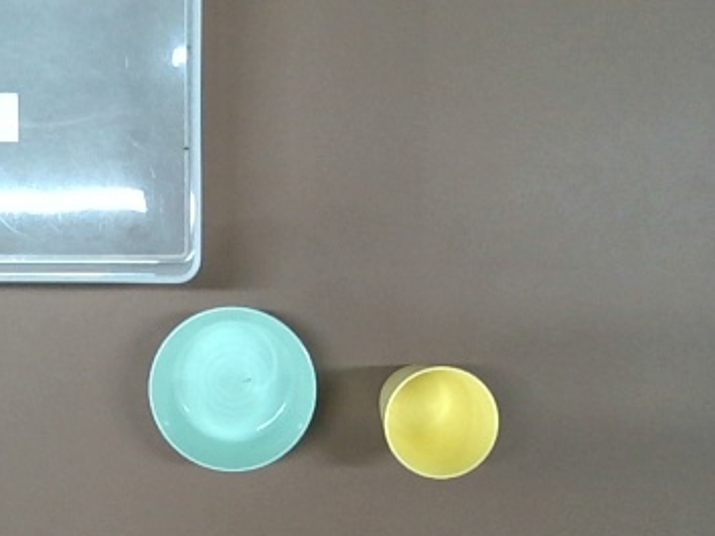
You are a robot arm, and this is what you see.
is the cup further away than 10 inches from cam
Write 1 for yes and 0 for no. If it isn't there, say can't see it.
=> 1
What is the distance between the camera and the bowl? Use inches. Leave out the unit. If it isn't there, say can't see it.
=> 23.1
